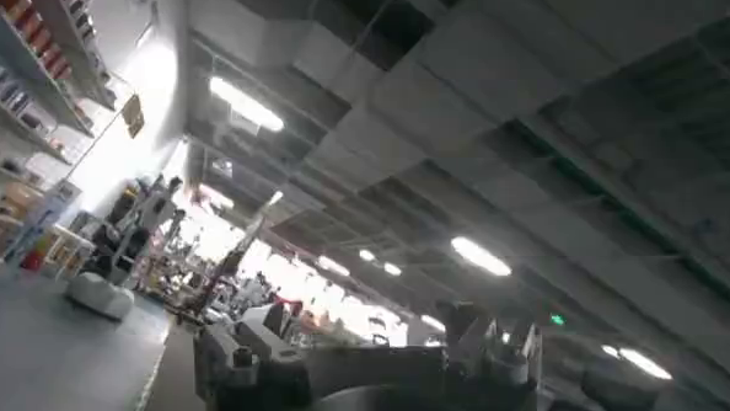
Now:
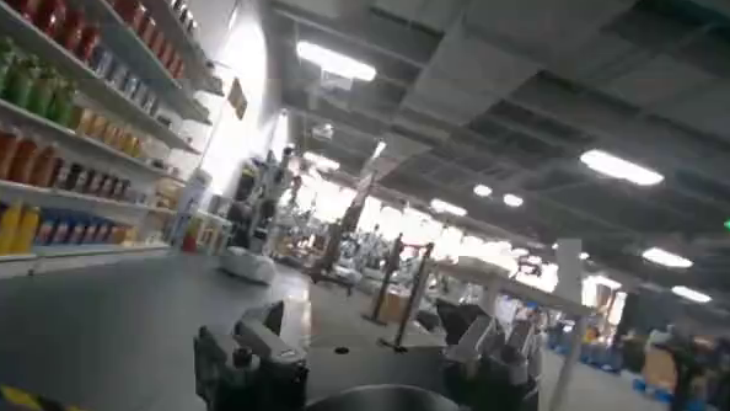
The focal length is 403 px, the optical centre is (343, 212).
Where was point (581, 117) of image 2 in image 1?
[455, 207]
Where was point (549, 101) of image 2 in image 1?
[431, 187]
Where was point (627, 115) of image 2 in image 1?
[490, 212]
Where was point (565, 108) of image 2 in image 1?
[443, 196]
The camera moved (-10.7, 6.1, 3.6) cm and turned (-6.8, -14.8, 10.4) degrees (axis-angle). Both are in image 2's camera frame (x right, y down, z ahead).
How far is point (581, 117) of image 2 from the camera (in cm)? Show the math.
In image 1: (455, 207)
Lens distortion: small
Corrected for the turn = (455, 207) rotated by (6.8, 14.8, -10.4) degrees = (573, 122)
Shift in x = 573 - 581 = -8 px, too small to triangulate
Estimated depth ≈ 433.6 cm
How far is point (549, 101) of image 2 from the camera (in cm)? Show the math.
In image 1: (431, 187)
Lens distortion: small
Corrected for the turn = (431, 187) rotated by (6.8, 14.8, -10.4) degrees = (540, 106)
Shift in x = 540 - 549 = -9 px, too small to triangulate
Estimated depth ≈ 439.2 cm
